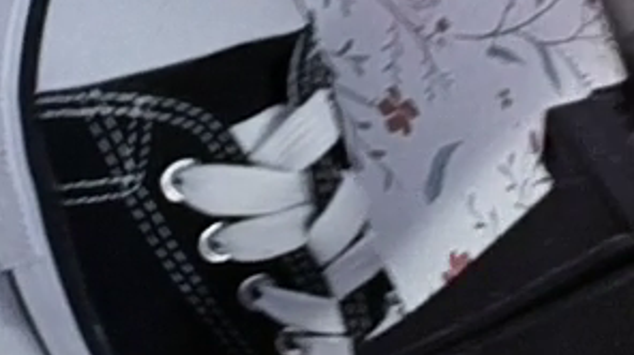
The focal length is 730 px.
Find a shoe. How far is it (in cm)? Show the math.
Pixel: (172, 193)
Endpoints: (21, 301), (365, 203)
Span in pixels = √((365 − 21)² + (301 − 203)²) = 358 px
Real span ≈ 7.8 cm
Depth = focal length × real span / span in pixels = 730 × 7.8 / 358 = 15.9 cm
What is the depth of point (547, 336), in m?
0.11
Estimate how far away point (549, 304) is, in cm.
12.0
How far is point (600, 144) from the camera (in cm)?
13.9
